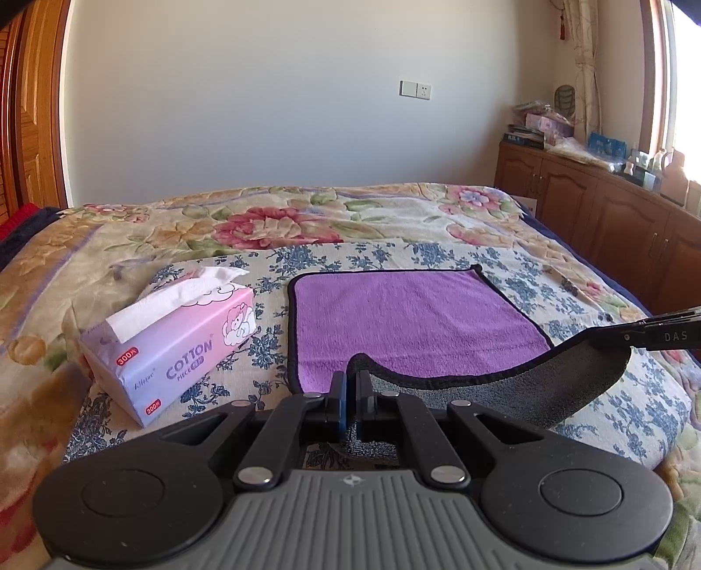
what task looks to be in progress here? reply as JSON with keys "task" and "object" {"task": "folding or unfolding", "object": "cloth"}
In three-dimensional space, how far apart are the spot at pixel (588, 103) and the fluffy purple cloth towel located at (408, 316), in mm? As the crow flies, the spot at pixel (588, 103) to the fluffy purple cloth towel located at (408, 316) is 1716 millimeters.
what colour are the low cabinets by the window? reddish brown
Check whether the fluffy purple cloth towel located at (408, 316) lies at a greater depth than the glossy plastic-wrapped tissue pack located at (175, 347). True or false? true
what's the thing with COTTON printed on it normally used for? It holds tissues for wiping hands, faces or small spills.
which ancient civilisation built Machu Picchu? The Inca built Machu Picchu in the 15th century.
